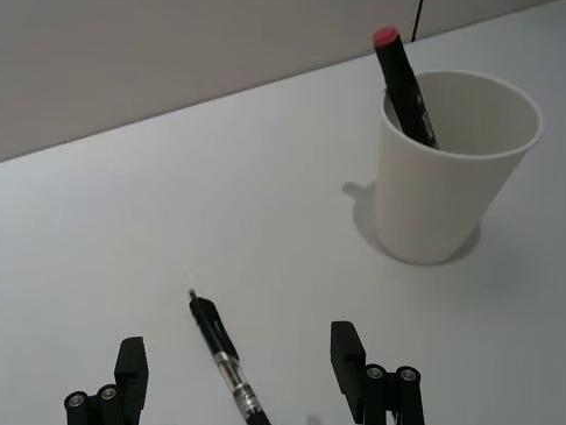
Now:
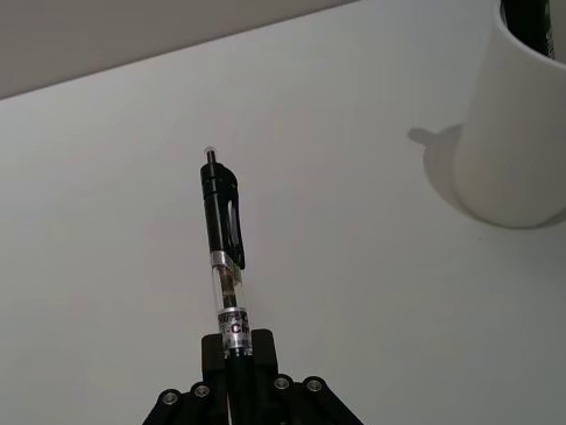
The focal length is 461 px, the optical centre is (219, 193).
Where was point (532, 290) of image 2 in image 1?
[434, 315]
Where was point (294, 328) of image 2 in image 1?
[242, 354]
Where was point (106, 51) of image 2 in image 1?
[89, 122]
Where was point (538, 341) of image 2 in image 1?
[436, 356]
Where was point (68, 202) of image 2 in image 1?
[56, 254]
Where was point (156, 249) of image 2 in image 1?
[131, 292]
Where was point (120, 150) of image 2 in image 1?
[101, 209]
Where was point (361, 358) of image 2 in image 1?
[296, 375]
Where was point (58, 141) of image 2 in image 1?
[48, 202]
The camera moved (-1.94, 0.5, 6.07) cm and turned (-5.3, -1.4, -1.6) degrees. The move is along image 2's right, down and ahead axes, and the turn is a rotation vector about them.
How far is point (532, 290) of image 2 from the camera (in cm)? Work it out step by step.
Match in image 1: (434, 315)
Lens distortion: small
With the camera's turn undone = (434, 315) rotated by (5.3, 1.4, 1.6) degrees = (440, 277)
Parallax in x = 440 - 532 = -92 px
Pixels from centre = 440 - 219 = 221 px
Depth = (focal length * move right - pixels from centre * move ahead) / parallax = (461 * (-1.94) - 221 * 6.07) / (-92) = (-894.34 - 1341.47) / (-92) = -2235.81 / (-92) = 24.3 cm
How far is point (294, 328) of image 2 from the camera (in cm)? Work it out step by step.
Match in image 1: (242, 354)
Lens distortion: small
With the camera's turn undone = (242, 354) rotated by (5.3, 1.4, 1.6) degrees = (249, 308)
Parallax in x = 249 - 294 = -45 px
Pixels from centre = 249 - 219 = 30 px
Depth = (focal length * move right - pixels from centre * move ahead) / parallax = (461 * (-1.94) - 30 * 6.07) / (-45) = (-894.34 - 182.1) / (-45) = -1076.44 / (-45) = 23.9 cm
